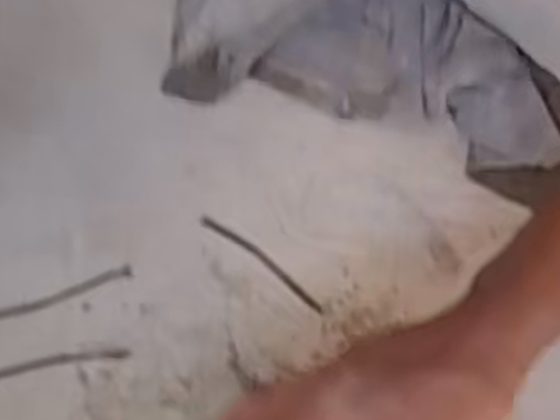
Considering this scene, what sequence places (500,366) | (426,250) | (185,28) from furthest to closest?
(185,28)
(426,250)
(500,366)

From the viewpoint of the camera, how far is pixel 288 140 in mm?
694

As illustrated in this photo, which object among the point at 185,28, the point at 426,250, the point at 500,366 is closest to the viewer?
the point at 500,366

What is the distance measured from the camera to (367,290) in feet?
2.165

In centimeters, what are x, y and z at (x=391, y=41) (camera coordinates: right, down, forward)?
(7.8, -11.6, 70.5)

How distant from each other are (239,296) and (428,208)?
13.6cm

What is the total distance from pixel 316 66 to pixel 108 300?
20.8cm

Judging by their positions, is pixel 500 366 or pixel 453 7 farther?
pixel 453 7

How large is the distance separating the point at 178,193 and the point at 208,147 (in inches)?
1.45

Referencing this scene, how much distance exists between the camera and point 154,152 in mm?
705

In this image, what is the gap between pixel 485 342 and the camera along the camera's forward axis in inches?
18.02

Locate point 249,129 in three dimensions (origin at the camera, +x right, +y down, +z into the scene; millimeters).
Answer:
(-18, -53, 699)

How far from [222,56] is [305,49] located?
0.055 m

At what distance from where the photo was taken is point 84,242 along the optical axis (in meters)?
0.699

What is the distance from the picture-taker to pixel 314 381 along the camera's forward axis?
1.598ft

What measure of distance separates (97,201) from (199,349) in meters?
0.121

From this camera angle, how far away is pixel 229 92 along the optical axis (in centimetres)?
70.6

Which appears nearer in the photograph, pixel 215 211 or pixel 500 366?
pixel 500 366

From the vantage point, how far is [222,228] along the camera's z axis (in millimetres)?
689

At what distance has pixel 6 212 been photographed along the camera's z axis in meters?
0.715

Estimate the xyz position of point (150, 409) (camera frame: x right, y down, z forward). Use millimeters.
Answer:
(-80, 127, 660)

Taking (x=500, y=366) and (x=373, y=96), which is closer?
(x=500, y=366)

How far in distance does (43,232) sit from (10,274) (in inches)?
1.35
